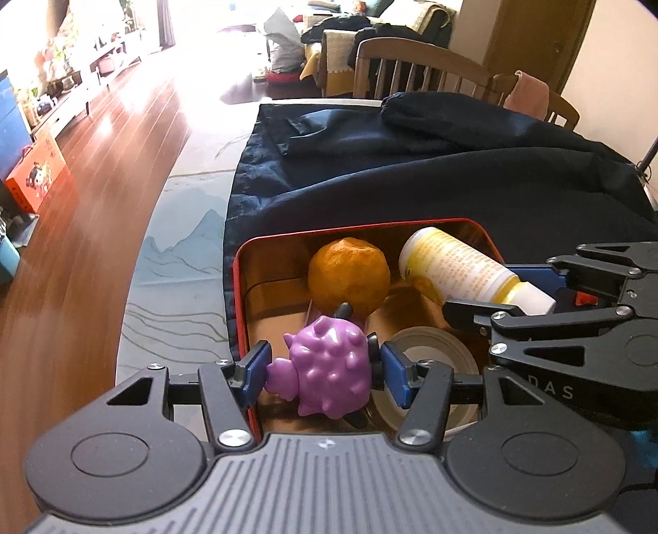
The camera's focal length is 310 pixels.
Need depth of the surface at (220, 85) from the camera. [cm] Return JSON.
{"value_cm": 221.5}
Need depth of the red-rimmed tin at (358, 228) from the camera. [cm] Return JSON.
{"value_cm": 20.4}
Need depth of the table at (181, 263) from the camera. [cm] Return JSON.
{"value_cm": 24.9}
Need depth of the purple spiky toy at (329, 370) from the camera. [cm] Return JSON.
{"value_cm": 13.0}
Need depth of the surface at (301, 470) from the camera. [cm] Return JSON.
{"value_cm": 4.9}
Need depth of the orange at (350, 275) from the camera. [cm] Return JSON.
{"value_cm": 18.2}
